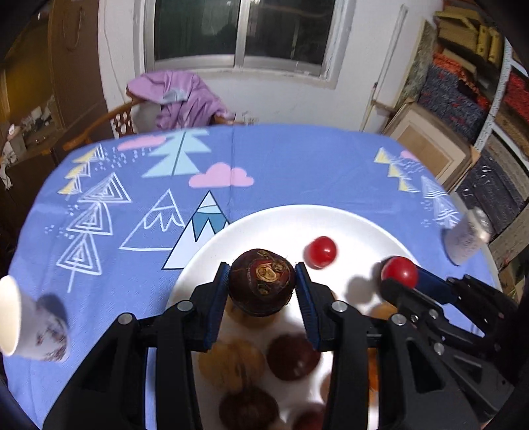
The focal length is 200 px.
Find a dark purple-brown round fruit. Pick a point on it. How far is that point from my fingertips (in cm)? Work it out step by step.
Where the fingertips would meet: pixel (261, 271), depth ≈ 13.1 cm
Dark purple-brown round fruit: pixel (262, 283), depth ≈ 10.4 cm
Ahead = object depth - fingertip depth = 10.4 - 13.1 = -2.7 cm
Right of the fingertips ≈ 0.1 cm
Down from the fingertips ≈ 0.0 cm
Total distance = sqrt(ahead^2 + right^2 + down^2) = sqrt((-2.7)^2 + 0.1^2 + 0.0^2) = 2.7 cm
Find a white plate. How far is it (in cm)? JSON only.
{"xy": [274, 222], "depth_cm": 19.6}
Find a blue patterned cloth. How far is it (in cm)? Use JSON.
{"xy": [298, 159], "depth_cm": 31.6}
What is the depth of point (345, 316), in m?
0.07
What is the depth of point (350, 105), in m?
1.10
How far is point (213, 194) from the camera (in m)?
0.25
